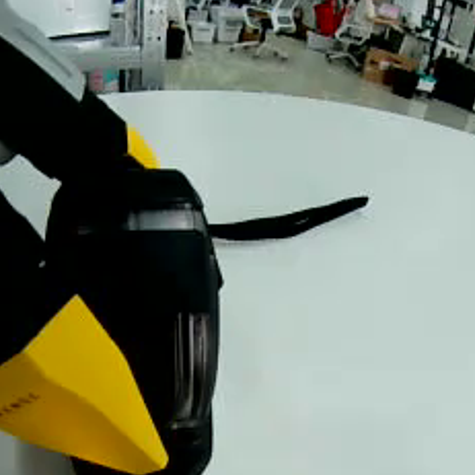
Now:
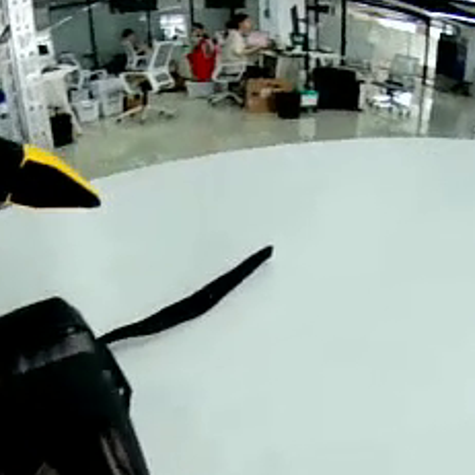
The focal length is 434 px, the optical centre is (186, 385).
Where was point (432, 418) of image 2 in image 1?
[474, 407]
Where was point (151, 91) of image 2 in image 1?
[270, 30]
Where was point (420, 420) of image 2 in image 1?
[462, 404]
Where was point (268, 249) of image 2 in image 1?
[363, 199]
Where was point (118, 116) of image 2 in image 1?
[232, 45]
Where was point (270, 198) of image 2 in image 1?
[372, 157]
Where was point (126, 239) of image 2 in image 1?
[225, 146]
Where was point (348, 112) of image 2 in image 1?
[461, 109]
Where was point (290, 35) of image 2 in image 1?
[423, 18]
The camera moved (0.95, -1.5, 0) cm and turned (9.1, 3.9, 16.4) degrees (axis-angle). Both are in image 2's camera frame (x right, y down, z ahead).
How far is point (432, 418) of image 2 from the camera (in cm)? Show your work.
Match in image 1: (474, 407)
Lens distortion: too large to triangulate
Estimated depth: about 18.4 cm
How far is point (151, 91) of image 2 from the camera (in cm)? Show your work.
Match in image 1: (270, 30)
Lens distortion: too large to triangulate
Estimated depth: about 366.5 cm
